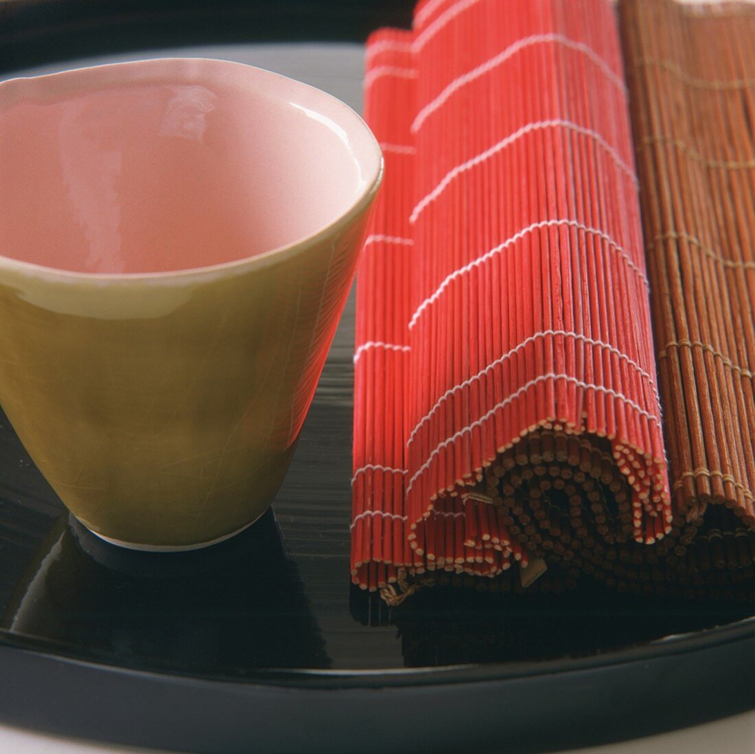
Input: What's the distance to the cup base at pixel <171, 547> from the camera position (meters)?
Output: 0.352 meters
